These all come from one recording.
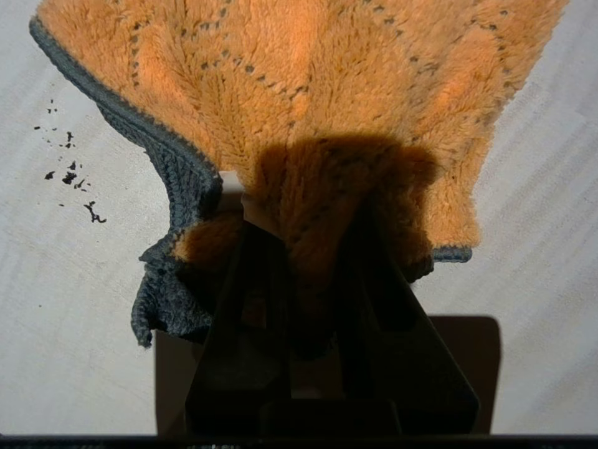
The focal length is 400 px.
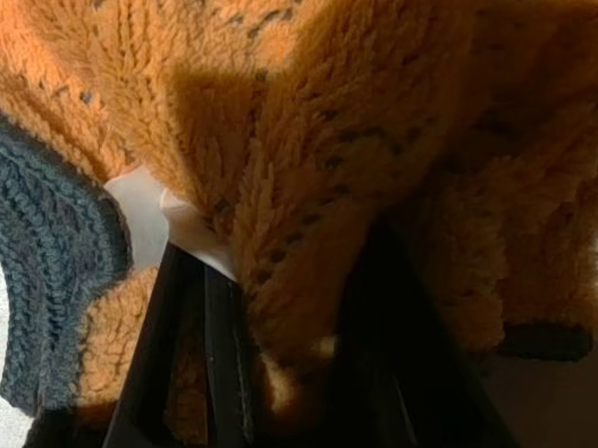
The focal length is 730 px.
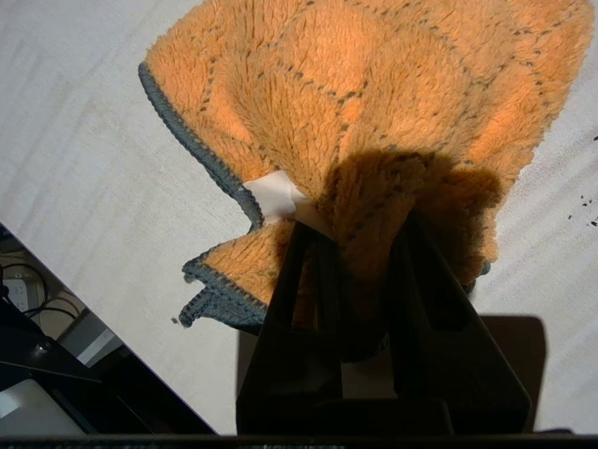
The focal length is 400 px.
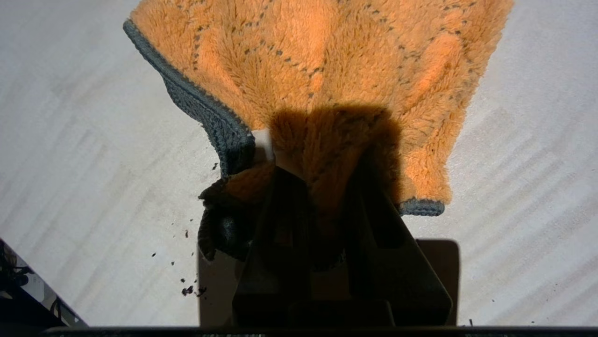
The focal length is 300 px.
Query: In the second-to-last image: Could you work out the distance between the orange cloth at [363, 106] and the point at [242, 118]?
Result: 35 mm.
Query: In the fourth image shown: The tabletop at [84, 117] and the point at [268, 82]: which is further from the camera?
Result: The tabletop at [84, 117].
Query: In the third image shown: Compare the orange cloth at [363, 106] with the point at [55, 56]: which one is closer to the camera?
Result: The orange cloth at [363, 106].
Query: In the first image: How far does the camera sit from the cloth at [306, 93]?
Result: 104 mm.
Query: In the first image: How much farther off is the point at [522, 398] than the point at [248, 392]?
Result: 68 mm.
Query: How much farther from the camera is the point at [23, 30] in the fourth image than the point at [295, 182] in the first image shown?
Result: 38 mm.
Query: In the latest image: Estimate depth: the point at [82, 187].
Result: 138 mm.
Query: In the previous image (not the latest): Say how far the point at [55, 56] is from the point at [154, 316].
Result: 124 mm.
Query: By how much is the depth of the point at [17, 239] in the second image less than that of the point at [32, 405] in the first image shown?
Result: 20 mm.
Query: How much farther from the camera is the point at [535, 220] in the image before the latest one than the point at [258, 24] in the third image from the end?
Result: 30 mm.
